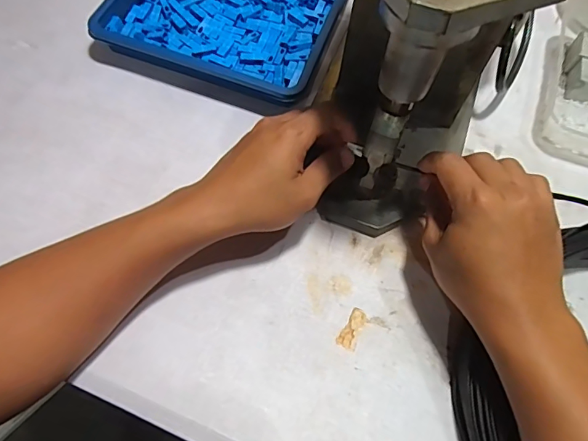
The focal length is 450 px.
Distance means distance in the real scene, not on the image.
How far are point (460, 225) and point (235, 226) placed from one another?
6.16 inches

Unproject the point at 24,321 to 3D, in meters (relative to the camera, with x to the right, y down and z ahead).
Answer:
(-0.172, 0.064, 0.287)

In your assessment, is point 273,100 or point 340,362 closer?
point 340,362

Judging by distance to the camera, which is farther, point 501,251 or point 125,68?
point 125,68

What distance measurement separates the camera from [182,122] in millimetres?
444

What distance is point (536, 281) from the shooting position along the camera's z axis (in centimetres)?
30.2

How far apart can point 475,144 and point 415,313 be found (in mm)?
192

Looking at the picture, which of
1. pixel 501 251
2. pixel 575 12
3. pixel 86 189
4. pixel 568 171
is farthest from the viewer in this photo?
pixel 575 12

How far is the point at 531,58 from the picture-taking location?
512 millimetres

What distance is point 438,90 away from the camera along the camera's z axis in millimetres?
409

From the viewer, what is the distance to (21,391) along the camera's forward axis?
11.64 inches

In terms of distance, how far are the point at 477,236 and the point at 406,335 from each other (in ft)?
0.368

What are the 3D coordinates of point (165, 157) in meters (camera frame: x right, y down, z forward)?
(-0.124, -0.060, 0.426)

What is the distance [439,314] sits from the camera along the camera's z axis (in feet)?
1.252

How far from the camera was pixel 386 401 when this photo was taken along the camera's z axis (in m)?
0.348

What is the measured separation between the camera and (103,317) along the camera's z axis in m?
0.322

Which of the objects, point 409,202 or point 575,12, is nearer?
point 409,202

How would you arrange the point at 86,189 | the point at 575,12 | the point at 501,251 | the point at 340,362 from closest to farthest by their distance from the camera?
the point at 501,251 < the point at 340,362 < the point at 86,189 < the point at 575,12

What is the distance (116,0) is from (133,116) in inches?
5.40

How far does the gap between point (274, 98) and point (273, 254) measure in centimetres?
15.7

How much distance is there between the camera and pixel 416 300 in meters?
0.385

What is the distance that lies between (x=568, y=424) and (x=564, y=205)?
23.9 cm

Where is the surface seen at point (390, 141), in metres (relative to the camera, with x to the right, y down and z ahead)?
(0.071, -0.059, 0.336)
